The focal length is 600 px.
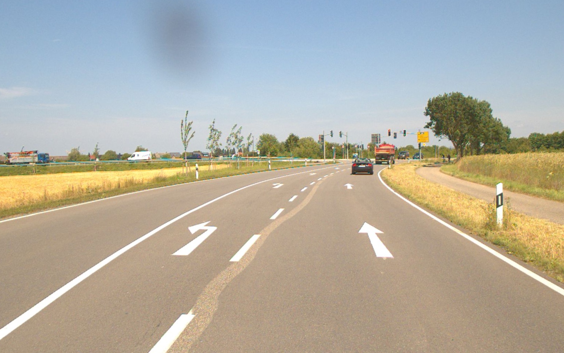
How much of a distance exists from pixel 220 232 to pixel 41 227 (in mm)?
3950

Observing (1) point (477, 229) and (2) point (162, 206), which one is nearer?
(1) point (477, 229)

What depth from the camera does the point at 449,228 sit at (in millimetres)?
12482

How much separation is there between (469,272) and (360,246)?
2.42 metres

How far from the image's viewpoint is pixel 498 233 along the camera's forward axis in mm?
11280

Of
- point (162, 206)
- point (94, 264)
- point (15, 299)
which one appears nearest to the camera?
point (15, 299)

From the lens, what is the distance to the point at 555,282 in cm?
730

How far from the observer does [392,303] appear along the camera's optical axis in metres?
6.12

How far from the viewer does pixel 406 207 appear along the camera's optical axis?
1770 cm

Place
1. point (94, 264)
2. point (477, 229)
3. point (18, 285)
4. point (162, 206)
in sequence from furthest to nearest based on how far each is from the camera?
1. point (162, 206)
2. point (477, 229)
3. point (94, 264)
4. point (18, 285)

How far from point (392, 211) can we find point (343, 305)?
34.8 feet

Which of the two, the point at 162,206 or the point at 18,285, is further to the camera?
the point at 162,206

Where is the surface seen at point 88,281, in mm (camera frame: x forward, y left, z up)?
(7213, 2318, -1200)

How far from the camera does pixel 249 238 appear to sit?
1079cm

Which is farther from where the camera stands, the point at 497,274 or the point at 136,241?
the point at 136,241

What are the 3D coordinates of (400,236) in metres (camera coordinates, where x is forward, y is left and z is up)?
(11.15, -2.21, -1.07)

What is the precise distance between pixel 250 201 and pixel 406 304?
522 inches

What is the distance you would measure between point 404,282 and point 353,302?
4.09ft

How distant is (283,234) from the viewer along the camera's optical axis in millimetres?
11355

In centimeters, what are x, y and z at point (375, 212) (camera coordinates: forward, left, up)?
(1595, -251, -92)

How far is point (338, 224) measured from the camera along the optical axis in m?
13.1

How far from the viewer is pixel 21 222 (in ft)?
44.9

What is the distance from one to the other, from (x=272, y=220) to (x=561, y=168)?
17.2 metres
